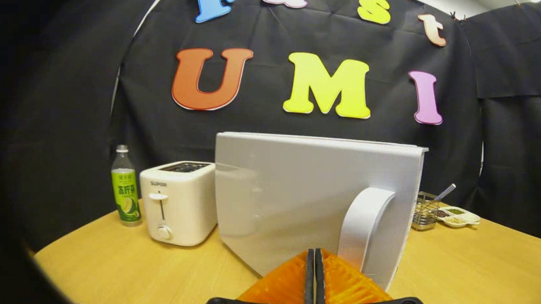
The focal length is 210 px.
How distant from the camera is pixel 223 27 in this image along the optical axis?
711 millimetres

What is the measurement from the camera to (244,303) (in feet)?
0.225

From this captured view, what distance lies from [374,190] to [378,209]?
2.1 cm

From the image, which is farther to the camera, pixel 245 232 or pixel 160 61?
pixel 160 61

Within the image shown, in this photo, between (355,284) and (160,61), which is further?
(160,61)

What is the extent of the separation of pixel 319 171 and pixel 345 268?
0.298 feet

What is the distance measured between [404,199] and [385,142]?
682 mm

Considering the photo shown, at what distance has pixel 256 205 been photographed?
23.9cm

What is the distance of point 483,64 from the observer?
56.9 cm

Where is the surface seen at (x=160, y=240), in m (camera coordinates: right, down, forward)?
(-0.224, 0.186, 0.334)

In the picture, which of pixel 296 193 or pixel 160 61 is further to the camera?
pixel 160 61

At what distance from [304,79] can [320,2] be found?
1.615 ft

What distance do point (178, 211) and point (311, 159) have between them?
27.3 centimetres

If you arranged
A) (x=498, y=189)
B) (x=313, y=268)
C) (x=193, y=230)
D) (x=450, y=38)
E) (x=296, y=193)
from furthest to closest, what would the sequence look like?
(x=450, y=38) → (x=498, y=189) → (x=193, y=230) → (x=296, y=193) → (x=313, y=268)

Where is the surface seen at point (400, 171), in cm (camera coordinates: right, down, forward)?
(8.8, 1.5, 12.2)

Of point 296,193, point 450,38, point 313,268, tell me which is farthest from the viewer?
point 450,38

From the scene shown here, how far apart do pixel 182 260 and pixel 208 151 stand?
467 mm

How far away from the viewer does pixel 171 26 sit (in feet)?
2.283

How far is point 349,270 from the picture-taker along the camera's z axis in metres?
0.100

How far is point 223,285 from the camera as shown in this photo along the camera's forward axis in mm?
242

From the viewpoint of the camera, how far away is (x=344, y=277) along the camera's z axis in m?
0.094

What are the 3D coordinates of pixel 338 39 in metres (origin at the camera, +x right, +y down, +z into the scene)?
(0.248, -0.535, 0.721)

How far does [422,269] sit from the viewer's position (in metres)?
0.235
